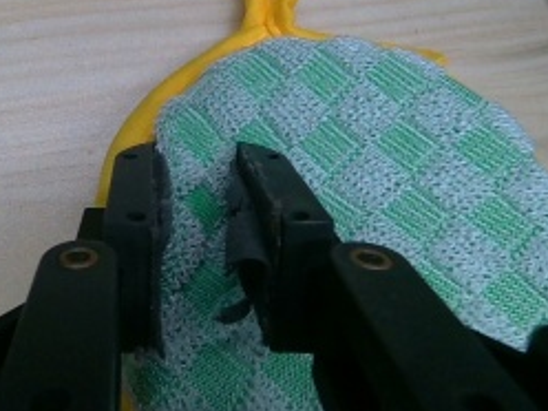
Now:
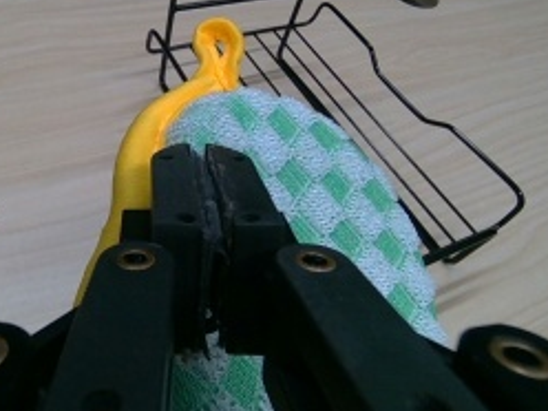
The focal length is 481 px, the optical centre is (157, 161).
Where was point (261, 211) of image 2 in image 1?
on the gripper
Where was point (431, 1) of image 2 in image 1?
out of view
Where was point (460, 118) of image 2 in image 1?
out of view
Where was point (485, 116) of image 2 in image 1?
out of view
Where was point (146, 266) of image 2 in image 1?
on the gripper
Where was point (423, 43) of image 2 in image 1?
out of view
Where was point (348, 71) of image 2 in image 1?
out of view
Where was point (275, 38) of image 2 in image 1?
out of view
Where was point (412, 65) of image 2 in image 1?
out of view
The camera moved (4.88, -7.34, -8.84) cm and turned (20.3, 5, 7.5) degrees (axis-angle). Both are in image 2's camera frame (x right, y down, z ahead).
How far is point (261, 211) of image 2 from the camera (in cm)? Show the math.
Same point in image 1: it moves with the camera, so can't triangulate
Depth by eye: about 8.2 cm
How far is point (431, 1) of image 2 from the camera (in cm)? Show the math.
Same point in image 1: out of view, so can't triangulate
Depth by eye: about 47.9 cm
